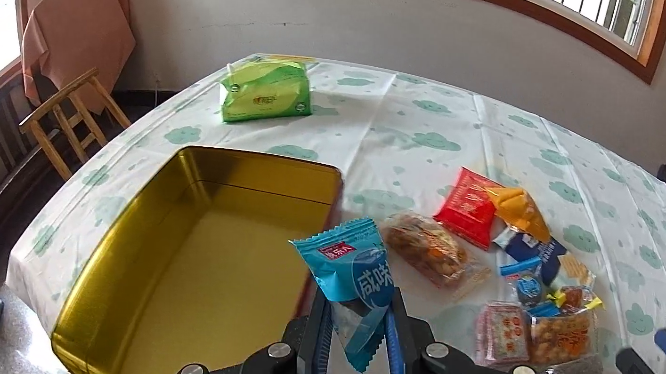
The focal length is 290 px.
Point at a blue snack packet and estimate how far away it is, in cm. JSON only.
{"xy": [346, 258], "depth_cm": 10.3}
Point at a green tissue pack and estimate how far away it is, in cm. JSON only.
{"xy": [265, 87], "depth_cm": 36.2}
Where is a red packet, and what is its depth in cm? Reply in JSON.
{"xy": [467, 213], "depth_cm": 27.6}
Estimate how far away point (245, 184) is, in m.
0.28
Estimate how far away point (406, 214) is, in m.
0.28
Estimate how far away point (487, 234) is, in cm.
26.5
